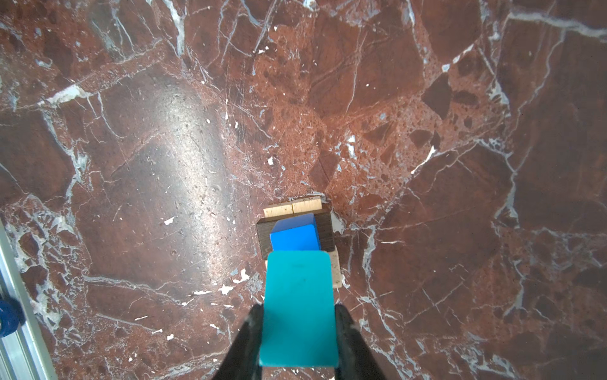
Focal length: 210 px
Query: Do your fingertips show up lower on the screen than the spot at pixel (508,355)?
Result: no
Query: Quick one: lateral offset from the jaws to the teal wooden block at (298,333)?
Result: right: 0.002 meters
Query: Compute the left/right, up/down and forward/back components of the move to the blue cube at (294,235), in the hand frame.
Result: right: 0.000 meters, up: 0.002 meters, forward: 0.049 meters
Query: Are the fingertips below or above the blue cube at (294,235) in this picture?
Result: below
